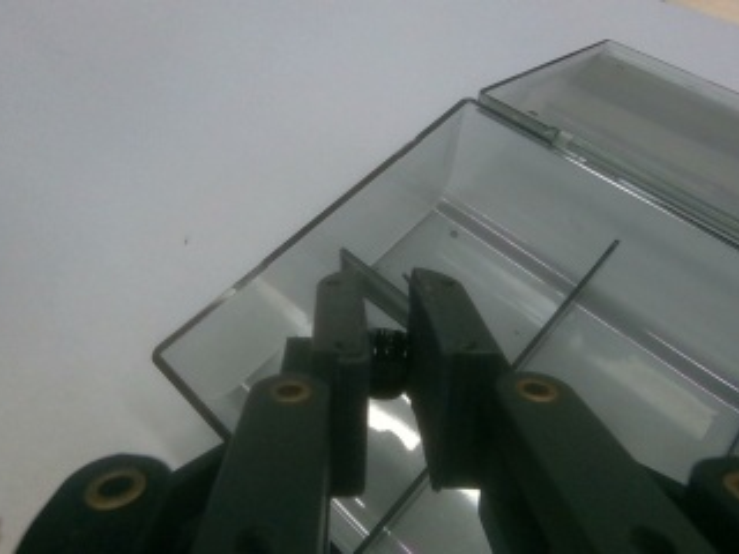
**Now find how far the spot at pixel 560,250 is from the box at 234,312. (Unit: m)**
Approximately 0.119 m

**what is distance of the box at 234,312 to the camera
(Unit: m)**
Approximately 0.127 m

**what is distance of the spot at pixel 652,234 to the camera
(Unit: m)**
Approximately 0.188 m

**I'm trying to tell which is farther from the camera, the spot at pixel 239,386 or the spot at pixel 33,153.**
The spot at pixel 33,153

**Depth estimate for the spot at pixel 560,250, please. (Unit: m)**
Approximately 0.184 m

